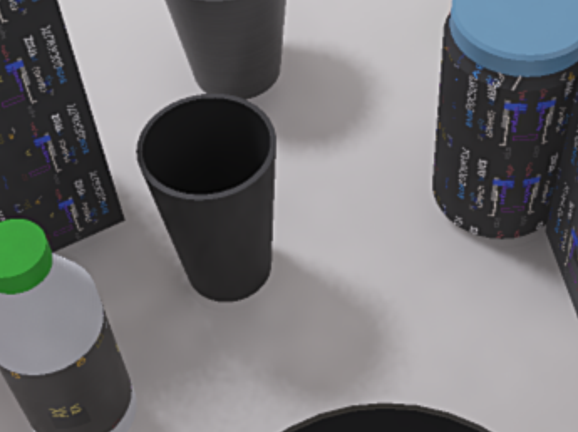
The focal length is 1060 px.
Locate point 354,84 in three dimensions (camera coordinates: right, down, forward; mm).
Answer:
(44, -89, 709)

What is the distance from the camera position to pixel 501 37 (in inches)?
20.15

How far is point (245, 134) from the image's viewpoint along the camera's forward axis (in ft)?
1.87

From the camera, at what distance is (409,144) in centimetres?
67.4

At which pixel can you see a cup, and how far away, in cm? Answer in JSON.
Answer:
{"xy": [235, 25], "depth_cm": 63.9}

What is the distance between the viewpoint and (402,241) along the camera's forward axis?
629 millimetres

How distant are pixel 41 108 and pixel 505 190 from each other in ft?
0.83

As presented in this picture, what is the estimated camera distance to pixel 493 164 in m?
0.57

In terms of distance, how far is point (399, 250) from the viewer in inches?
24.63

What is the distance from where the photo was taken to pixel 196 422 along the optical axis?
1.864ft

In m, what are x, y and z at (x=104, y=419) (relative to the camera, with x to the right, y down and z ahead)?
(-0.092, 0.102, 0.541)

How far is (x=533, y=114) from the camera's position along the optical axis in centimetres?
53.1
